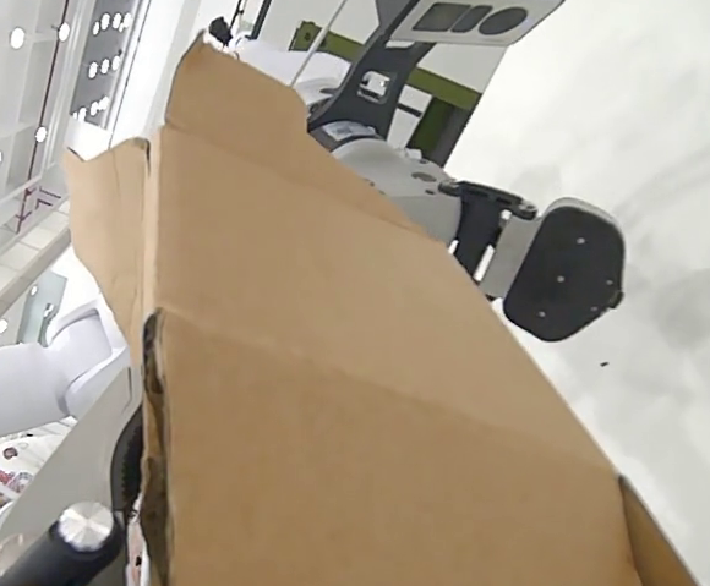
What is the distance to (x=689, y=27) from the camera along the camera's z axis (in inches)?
14.30

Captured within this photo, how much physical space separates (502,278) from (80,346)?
0.39 m

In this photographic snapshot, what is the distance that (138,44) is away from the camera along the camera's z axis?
20.063 feet

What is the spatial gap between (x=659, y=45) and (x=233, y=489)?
39.8 centimetres

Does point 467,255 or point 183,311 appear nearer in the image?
point 183,311

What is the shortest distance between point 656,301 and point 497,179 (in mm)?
215

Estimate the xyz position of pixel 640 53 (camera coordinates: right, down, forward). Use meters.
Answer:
(0.162, -0.139, 0.397)

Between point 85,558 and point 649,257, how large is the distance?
0.32 m

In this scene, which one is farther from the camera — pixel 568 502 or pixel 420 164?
pixel 420 164

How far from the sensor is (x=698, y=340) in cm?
28.2

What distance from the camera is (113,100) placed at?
6258mm

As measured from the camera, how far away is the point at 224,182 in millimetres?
109

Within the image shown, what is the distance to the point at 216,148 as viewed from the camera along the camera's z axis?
11.9 centimetres

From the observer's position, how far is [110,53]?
615.9 cm

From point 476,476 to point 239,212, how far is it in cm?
5.7

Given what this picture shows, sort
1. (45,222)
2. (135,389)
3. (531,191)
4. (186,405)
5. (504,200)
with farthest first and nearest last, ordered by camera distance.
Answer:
(45,222) > (531,191) > (504,200) > (135,389) > (186,405)

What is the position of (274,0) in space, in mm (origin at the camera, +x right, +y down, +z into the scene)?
(-199, -732, 1509)

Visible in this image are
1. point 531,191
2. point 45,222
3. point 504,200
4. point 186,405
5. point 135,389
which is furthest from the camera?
point 45,222

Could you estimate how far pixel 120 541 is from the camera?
7.5cm

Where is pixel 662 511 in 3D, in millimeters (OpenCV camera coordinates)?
(123, 88, 260)

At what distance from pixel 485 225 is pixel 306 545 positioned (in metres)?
0.24

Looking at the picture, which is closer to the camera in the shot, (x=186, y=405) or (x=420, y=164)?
(x=186, y=405)

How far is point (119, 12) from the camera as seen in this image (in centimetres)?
605.3
